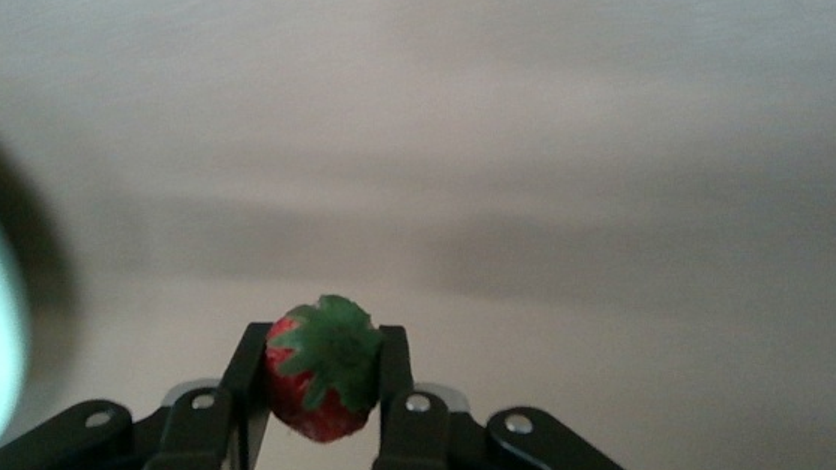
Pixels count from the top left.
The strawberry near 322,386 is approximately 27 mm in width.
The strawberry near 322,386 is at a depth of 130 mm.
